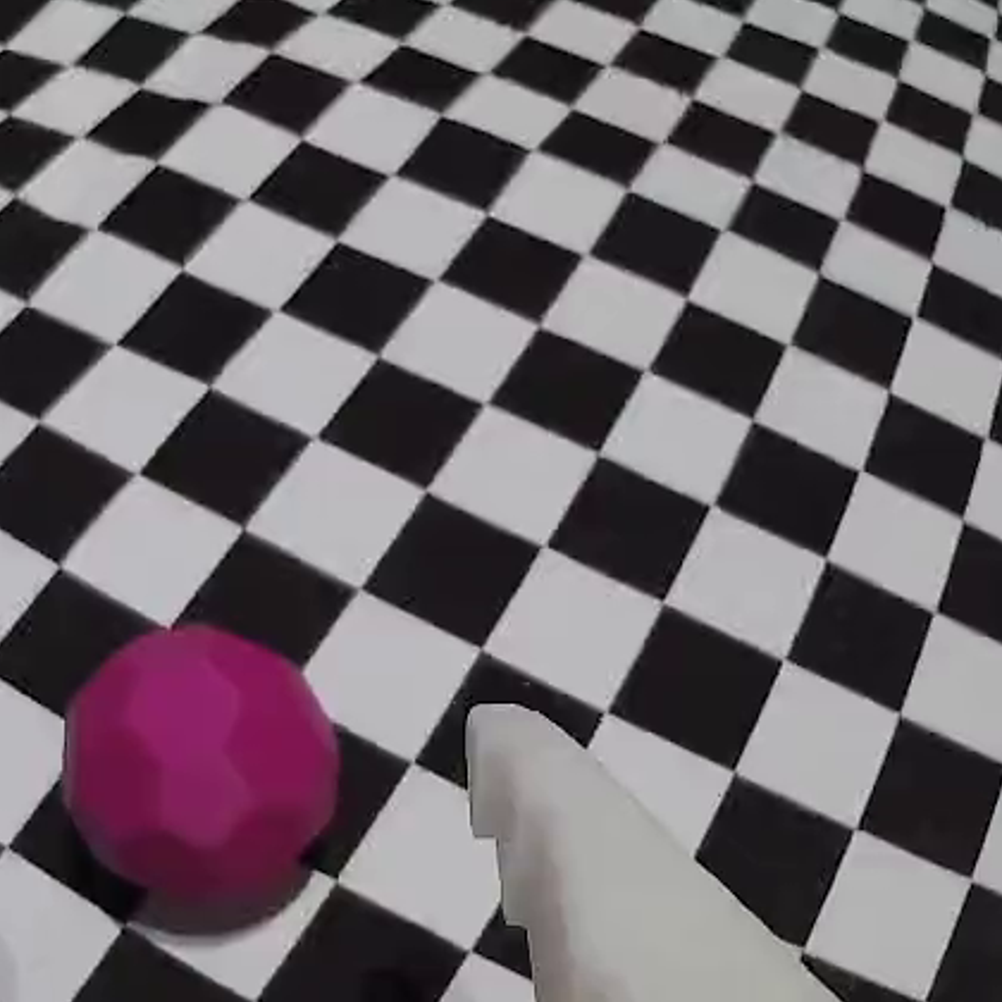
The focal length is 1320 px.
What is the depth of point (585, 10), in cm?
27.5
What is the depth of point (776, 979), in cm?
7.2
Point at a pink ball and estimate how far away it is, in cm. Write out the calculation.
Position in the image: (206, 762)
Edges: (78, 692), (317, 837)
Size in the image = √((317 - 78)² + (837 - 692)²) = 280 px
Actual size ≈ 3.3 cm
Depth = focal length · actual size / size in the image = 1320 · 3.3 / 280 = 15.6 cm
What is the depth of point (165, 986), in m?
0.157
